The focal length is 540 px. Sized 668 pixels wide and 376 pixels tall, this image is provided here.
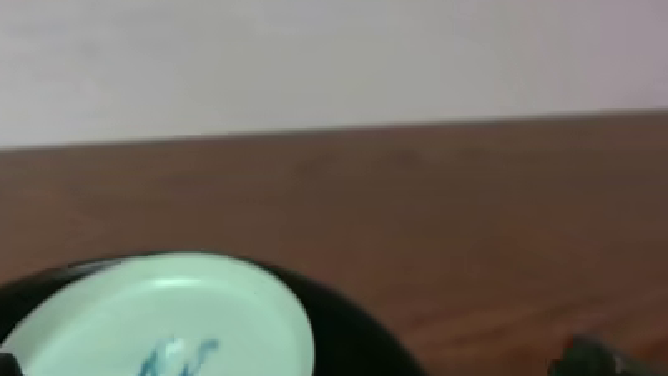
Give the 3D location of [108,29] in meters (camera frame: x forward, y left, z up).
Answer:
(0.577, 0.251, 0.177)

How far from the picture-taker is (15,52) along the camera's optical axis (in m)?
0.581

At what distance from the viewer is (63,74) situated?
0.596 meters

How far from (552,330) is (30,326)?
13.87 inches

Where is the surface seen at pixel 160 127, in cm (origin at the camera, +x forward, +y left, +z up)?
(63.0, 20.9, 7.3)

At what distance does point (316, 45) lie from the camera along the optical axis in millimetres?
599

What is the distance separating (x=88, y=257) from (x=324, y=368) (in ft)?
0.819

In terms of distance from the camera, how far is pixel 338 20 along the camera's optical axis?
23.16 inches

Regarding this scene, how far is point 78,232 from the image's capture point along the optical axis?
1.616ft

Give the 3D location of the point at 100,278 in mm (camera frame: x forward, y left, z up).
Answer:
(385, 174, -68)

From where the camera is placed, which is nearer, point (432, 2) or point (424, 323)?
point (424, 323)

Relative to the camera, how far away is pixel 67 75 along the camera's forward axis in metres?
0.597

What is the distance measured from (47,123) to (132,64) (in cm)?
13.5

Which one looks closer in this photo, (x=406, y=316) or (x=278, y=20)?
(x=406, y=316)

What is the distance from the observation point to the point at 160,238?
481mm

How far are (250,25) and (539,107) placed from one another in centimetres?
34.3

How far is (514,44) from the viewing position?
61.4 centimetres

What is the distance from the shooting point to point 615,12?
0.609 metres

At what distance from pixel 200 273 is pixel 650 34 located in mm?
548

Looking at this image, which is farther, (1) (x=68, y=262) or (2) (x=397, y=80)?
(2) (x=397, y=80)

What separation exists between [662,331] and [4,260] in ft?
1.699
